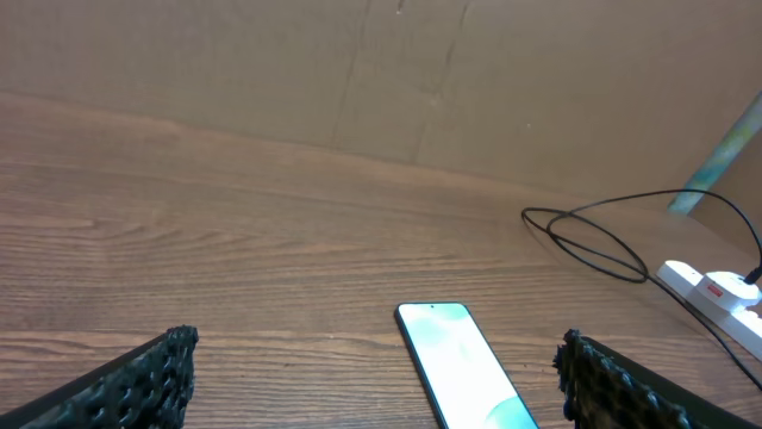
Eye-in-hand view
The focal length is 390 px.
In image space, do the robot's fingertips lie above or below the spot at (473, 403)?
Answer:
Above.
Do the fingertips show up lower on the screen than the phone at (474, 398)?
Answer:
No.
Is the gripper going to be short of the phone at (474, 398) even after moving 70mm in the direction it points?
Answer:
Yes.
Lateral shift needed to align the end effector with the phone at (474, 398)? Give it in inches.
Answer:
2.8in right.
